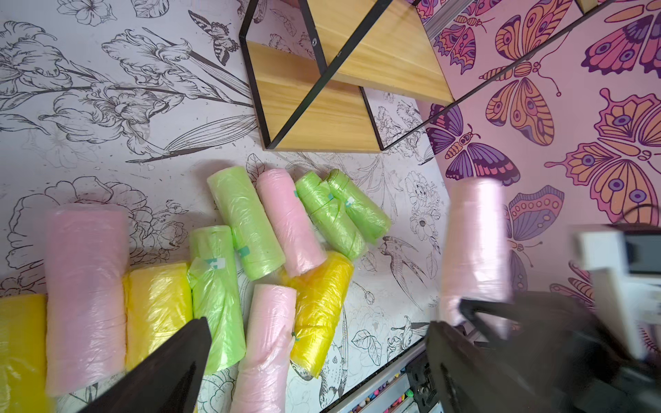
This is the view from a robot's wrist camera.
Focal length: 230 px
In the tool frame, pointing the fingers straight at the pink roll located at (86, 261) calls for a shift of 196 mm to the left and 41 mm down.
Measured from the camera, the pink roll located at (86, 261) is 194 mm away.
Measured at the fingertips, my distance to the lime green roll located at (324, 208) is 259 mm.
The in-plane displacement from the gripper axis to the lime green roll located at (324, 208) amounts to 7 mm to the right and 78 mm down.
